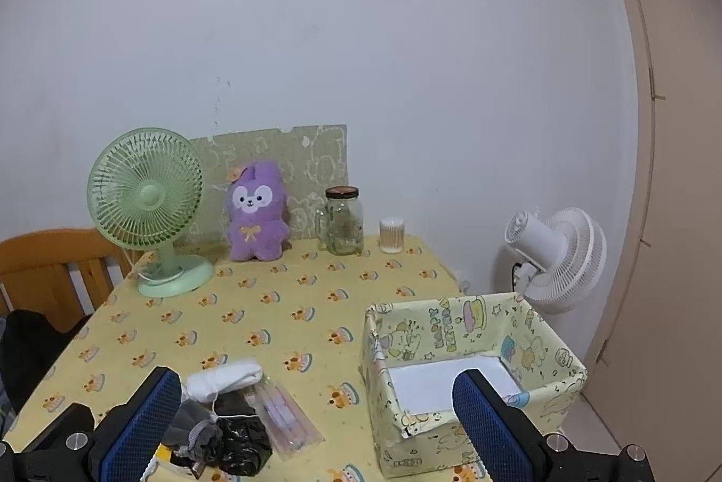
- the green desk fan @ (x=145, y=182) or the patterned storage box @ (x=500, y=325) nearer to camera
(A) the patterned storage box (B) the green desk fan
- A
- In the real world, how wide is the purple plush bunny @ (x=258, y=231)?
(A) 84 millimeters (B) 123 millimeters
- B
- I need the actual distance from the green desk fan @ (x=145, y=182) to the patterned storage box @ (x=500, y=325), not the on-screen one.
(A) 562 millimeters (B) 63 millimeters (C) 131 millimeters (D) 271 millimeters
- A
